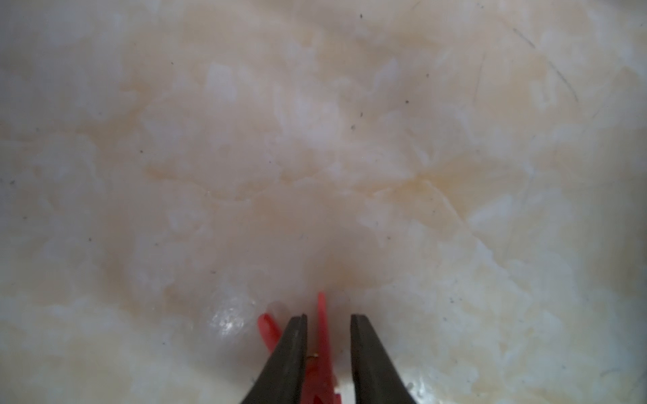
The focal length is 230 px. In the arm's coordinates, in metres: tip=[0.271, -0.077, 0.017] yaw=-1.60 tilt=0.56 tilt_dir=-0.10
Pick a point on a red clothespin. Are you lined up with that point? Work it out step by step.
Red clothespin: at (317, 392)
Spot straight below the gripper: (326, 316)
Offset right in the picture: about -0.004 m
Offset up in the picture: about -0.031 m
Picture right, in the arm's axes = (cos(yaw), sin(yaw)) = (cos(-1.60), sin(-1.60)) = (-0.029, -1.000)
Picture up, in the arm's axes = (-sin(yaw), cos(yaw)) = (1.000, -0.029)
Move = offset right * picture right + offset up * picture up = -0.004 * (-0.029, -1.000) + (-0.031) * (1.000, -0.029) = (-0.031, 0.005) m
New position = tip + move = (0.271, -0.077) + (-0.031, 0.005) = (0.240, -0.072) m
Distance to move = sqrt((-0.031)^2 + 0.005^2) = 0.031 m
Lined up (within 0.02 m)? 0.031 >= 0.02, so no
